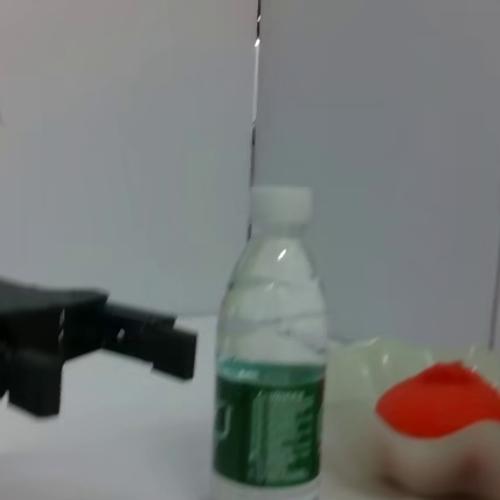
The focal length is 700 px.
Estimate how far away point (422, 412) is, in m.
0.415
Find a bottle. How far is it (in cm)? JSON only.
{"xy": [273, 312], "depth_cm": 35.2}
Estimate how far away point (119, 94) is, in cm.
86.6
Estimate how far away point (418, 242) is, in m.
0.724
